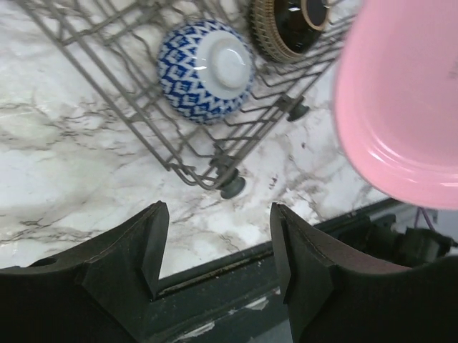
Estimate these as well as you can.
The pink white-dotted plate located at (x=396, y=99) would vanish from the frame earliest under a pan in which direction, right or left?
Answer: left
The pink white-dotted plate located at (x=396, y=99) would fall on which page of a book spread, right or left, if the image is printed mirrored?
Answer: left
